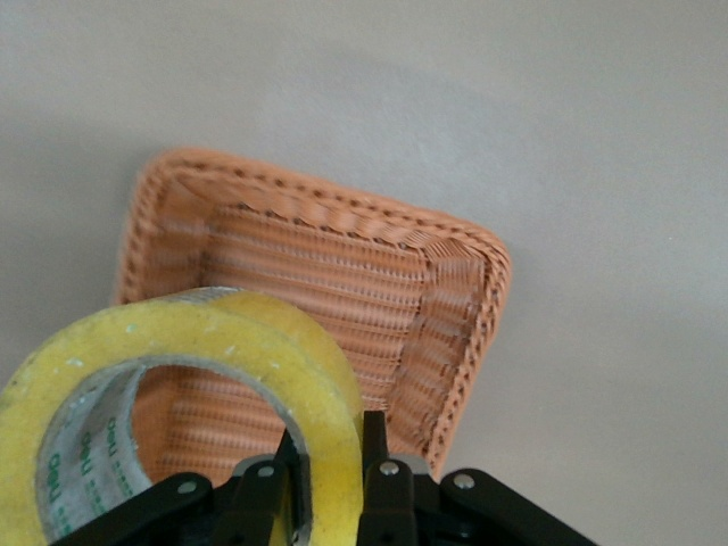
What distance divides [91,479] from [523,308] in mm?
319

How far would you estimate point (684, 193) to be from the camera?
14.20 inches

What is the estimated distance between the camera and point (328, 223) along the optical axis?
323mm

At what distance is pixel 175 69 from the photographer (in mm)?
296

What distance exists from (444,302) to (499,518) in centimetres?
24.5

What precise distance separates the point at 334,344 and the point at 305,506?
0.178 feet

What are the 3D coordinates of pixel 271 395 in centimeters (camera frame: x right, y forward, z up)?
(-2.6, 12.1, -3.3)

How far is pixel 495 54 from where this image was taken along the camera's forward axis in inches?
12.50

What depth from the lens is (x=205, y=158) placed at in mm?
262

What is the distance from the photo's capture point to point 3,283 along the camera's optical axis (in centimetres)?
31.5

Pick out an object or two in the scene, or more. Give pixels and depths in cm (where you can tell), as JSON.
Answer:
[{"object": "tape", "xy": [205, 375]}, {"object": "basket", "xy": [443, 296], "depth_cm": 33.7}]

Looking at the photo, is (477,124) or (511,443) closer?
(477,124)

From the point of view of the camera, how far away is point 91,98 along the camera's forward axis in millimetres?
294

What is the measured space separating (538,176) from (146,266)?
29.1 cm

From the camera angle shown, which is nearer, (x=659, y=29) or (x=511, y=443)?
(x=659, y=29)

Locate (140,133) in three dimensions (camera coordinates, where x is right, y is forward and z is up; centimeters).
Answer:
(-15.7, 30.3, 9.8)

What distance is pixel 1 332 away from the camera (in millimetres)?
323

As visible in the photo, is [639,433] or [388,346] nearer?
[388,346]
